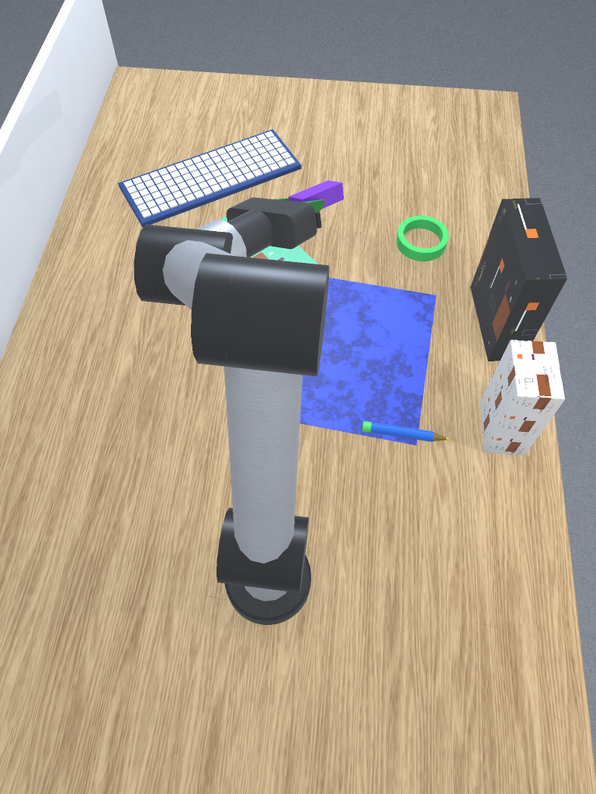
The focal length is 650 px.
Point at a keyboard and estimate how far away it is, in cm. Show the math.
Location: (208, 177)
Opposite edges: (130, 205), (287, 148)
Span in pixels = sqrt((287 - 130)**2 + (205 - 148)**2) = 167 px
Physical span ~ 35.5 cm
Depth = focal length * physical span / span in pixels = 650 * 35.5 / 167 = 138.2 cm
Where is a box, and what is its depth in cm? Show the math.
Location: (516, 275)
Opposite edges: (490, 360), (544, 210)
Span in pixels = sqrt((544 - 490)**2 + (360 - 210)**2) = 159 px
Physical span ~ 25.8 cm
Depth = focal length * physical span / span in pixels = 650 * 25.8 / 159 = 105.5 cm
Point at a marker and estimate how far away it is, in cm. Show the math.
Location: (402, 432)
Opposite edges: (362, 426), (449, 439)
Span in pixels = sqrt((449 - 362)**2 + (439 - 426)**2) = 88 px
Physical span ~ 14.0 cm
Depth = focal length * physical span / span in pixels = 650 * 14.0 / 88 = 103.4 cm
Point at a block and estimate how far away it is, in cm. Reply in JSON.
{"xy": [320, 193], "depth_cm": 93.6}
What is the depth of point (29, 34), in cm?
286.7
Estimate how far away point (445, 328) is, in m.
1.17
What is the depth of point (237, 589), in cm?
90.0
